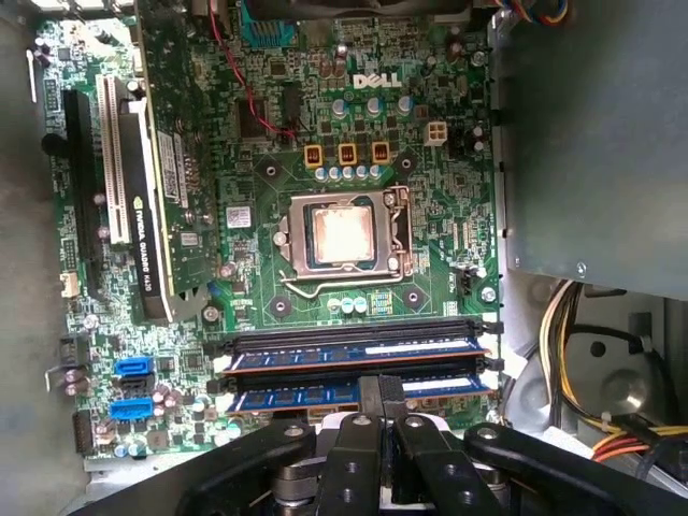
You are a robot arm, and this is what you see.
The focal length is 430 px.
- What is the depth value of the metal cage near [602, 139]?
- The depth is 15.8 cm.
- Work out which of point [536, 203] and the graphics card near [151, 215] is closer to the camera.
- The graphics card near [151, 215] sits closer.
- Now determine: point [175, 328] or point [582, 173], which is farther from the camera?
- Point [175, 328], by depth.
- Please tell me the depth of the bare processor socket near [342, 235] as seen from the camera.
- It's 23.4 cm away.
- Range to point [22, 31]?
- Somewhere near 21.8 cm.
